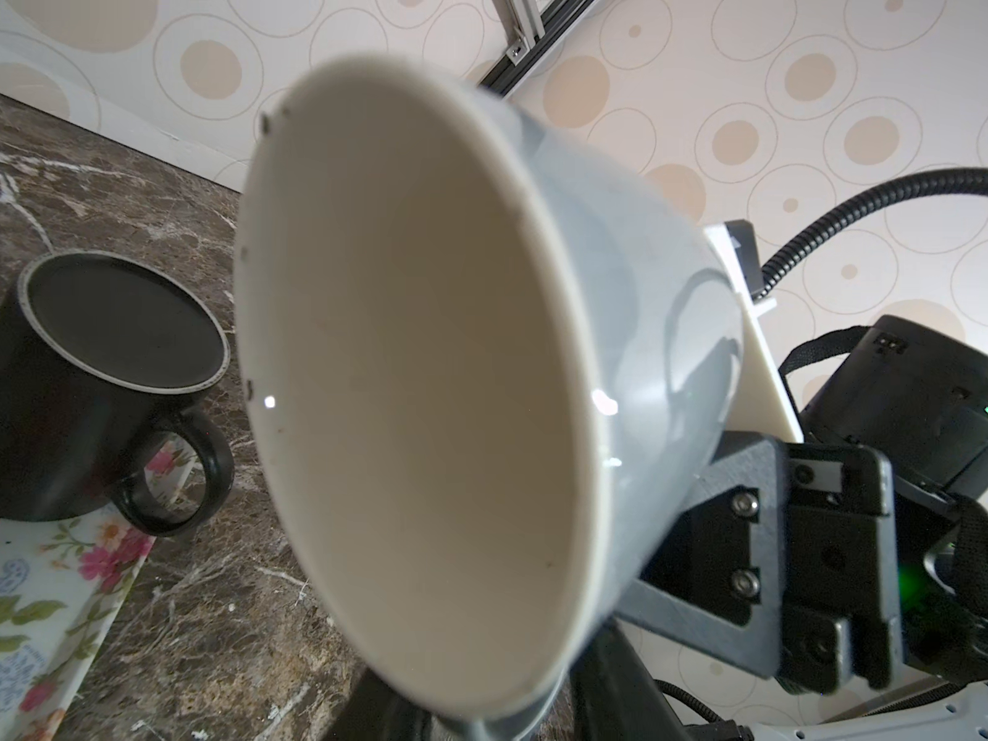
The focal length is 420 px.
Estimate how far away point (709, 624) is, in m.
0.115
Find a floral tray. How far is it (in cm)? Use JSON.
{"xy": [17, 588], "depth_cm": 18.1}
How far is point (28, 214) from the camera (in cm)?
29.0
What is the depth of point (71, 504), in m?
0.202
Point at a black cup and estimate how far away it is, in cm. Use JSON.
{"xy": [91, 366], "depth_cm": 16.4}
